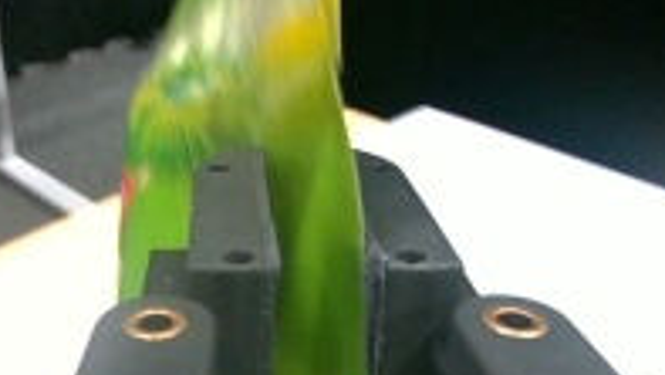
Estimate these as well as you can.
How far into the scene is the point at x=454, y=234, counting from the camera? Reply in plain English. Approximately 422 millimeters.
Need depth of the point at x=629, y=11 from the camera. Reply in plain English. The camera is 1085 millimeters from the point at x=629, y=11.
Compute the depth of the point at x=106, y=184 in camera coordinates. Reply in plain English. It's about 1709 millimeters away.
